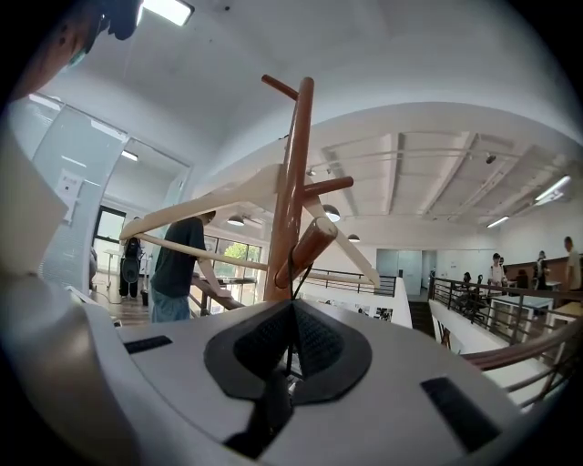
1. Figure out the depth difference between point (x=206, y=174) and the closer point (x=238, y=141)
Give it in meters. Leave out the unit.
0.23
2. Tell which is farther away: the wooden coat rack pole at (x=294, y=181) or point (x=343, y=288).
point (x=343, y=288)
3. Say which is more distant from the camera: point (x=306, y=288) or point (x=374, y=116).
point (x=306, y=288)
